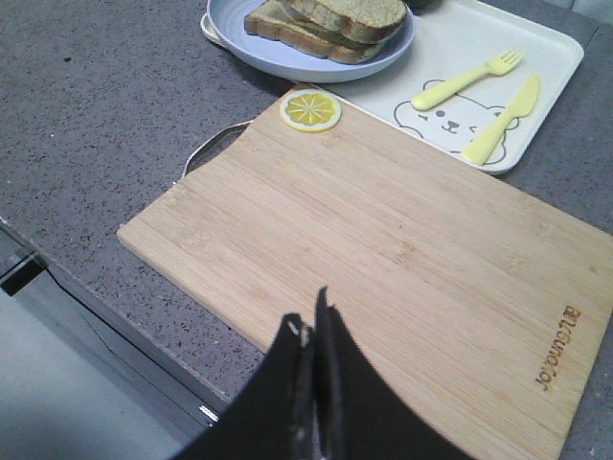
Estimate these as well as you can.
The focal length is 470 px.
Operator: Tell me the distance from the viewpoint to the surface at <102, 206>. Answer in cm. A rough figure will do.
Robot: 40 cm or so.
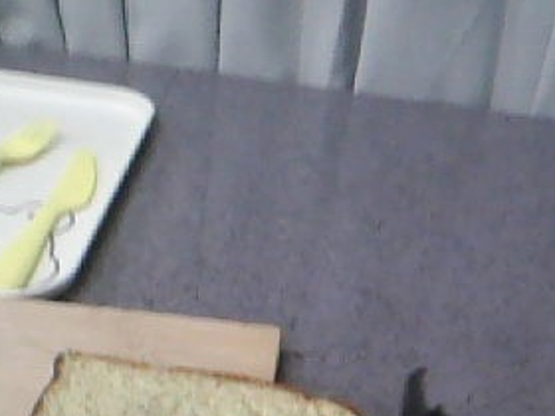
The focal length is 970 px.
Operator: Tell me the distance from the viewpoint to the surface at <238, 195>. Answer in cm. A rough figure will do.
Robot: 63 cm or so.
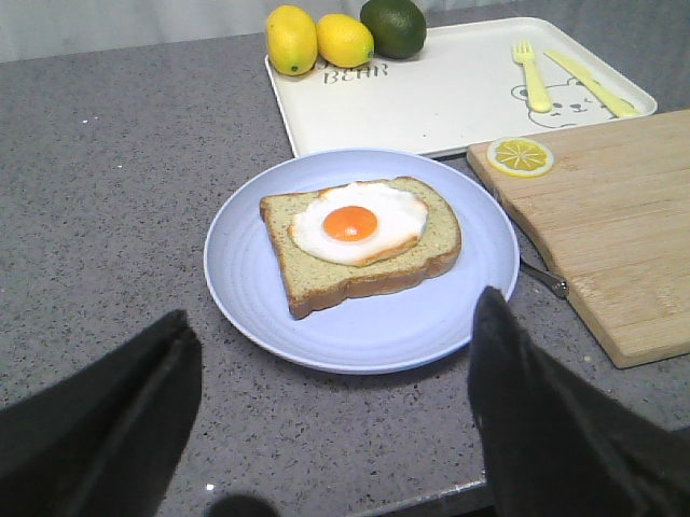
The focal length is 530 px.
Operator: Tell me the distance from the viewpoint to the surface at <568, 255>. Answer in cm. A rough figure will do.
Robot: 39 cm or so.
